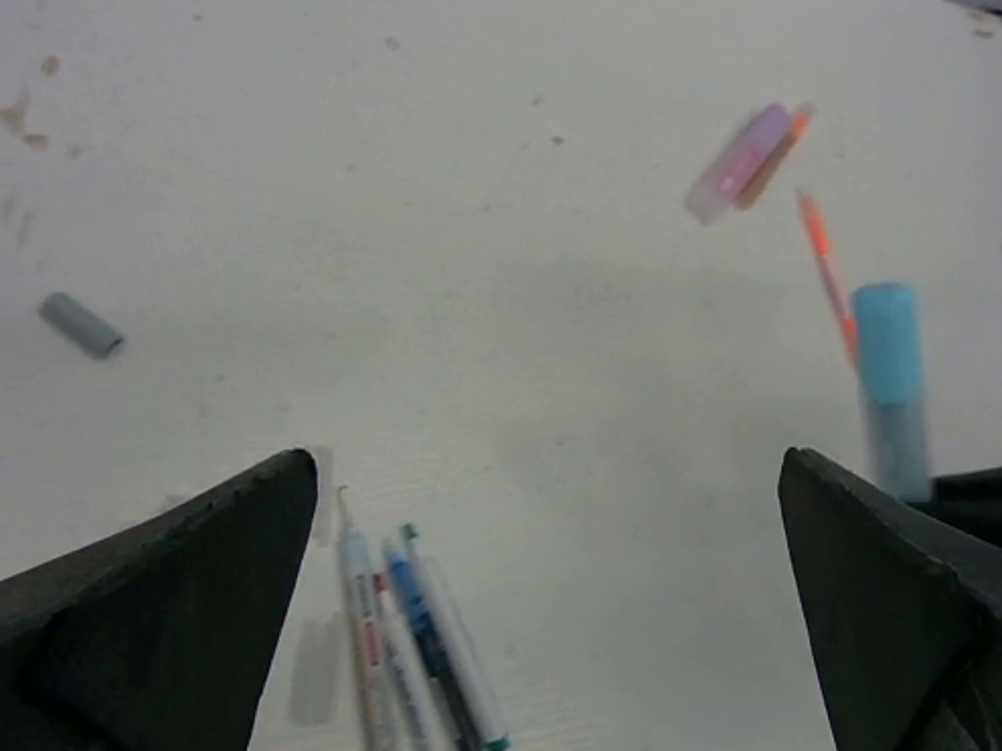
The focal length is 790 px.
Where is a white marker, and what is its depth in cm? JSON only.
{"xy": [355, 557], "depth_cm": 35.0}
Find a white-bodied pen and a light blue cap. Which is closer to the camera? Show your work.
White-bodied pen: at (480, 699), depth ≈ 35.6 cm
Light blue cap: at (885, 308), depth ≈ 29.9 cm
Compare the depths: 29.9 < 35.6
Answer: light blue cap
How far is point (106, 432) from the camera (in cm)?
32.2
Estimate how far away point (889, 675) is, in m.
0.098
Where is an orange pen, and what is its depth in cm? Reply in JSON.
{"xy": [810, 211], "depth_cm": 56.7}
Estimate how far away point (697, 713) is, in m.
0.420
